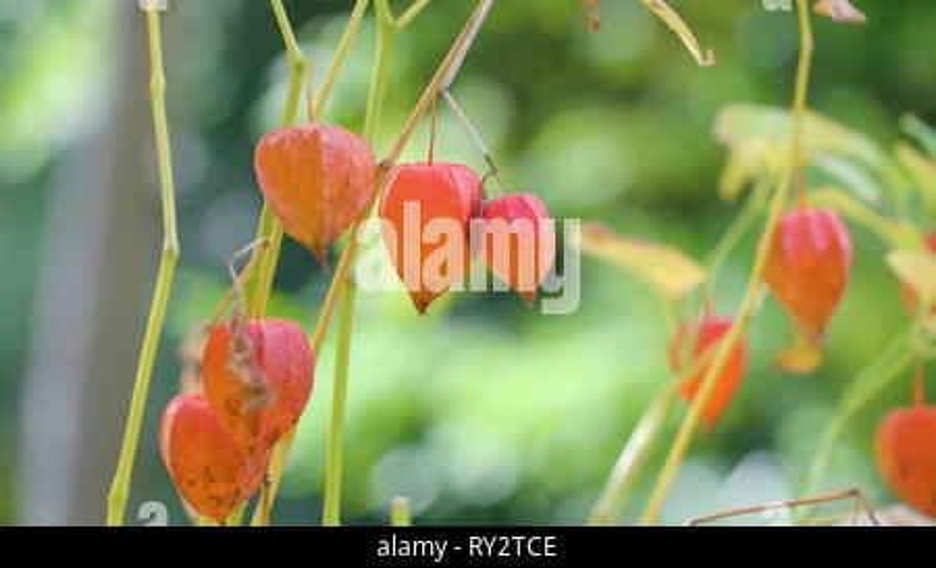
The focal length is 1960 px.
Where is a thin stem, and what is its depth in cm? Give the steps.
Location: (163, 281)
Edge pixels: (121, 523), (159, 15)
Apparent span = sqrt((159 - 121)^2 + (523 - 15)^2) = 509 px
True span ≈ 16.2 cm
Depth = focal length * true span / apparent span = 1960 * 16.2 / 509 = 62.4 cm
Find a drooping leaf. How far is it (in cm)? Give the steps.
Location: (774, 142)
Edge pixels: (718, 140), (887, 157)
Apparent span = sqrt((887 - 718)^2 + (157 - 140)^2) = 170 px
True span ≈ 7.1 cm
Depth = focal length * true span / apparent span = 1960 * 7.1 / 170 = 81.9 cm
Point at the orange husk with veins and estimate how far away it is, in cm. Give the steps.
Location: (808, 277)
Edge pixels: (801, 371), (814, 209)
Apparent span = sqrt((814 - 801)^2 + (371 - 209)^2) = 163 px
True span ≈ 5.9 cm
Depth = focal length * true span / apparent span = 1960 * 5.9 / 163 = 70.9 cm
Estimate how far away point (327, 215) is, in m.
0.587
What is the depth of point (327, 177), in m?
0.582
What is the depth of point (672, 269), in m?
0.850
